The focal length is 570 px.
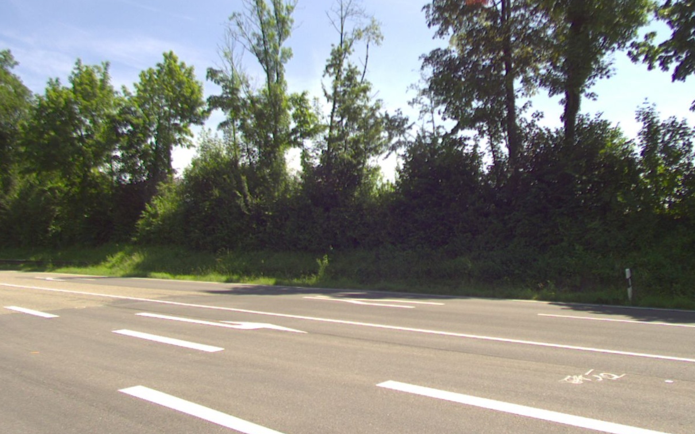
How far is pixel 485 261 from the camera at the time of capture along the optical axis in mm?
21047

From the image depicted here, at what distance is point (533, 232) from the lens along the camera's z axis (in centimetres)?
2061

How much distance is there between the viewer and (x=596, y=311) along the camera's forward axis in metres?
12.6

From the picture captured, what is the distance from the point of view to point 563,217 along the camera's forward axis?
19.8 m

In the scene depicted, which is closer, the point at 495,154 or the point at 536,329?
the point at 536,329

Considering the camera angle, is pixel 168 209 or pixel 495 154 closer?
pixel 495 154

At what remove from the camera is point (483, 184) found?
22.6m

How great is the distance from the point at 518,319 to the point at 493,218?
11212 millimetres

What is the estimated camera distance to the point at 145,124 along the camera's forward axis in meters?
40.9

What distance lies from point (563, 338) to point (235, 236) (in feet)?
82.2

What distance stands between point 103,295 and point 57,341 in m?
9.05

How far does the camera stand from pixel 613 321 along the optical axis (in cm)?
1043

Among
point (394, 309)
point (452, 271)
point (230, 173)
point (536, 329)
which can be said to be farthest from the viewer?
point (230, 173)

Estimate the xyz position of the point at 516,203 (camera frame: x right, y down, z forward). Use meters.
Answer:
(6.43, -0.49, 21.66)

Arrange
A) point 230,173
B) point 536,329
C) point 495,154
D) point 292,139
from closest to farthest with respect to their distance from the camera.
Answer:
point 536,329 → point 495,154 → point 292,139 → point 230,173

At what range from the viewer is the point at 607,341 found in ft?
27.0

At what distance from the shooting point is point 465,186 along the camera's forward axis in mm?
23088

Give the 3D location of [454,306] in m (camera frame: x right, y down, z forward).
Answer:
(2.56, 2.08, 13.59)

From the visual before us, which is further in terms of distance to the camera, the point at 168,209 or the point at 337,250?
the point at 168,209

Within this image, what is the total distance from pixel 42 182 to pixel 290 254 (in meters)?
31.9

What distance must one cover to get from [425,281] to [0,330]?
47.3ft

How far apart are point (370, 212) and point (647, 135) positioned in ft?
37.8

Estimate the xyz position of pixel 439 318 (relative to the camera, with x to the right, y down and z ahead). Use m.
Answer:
(1.81, 1.92, 11.07)
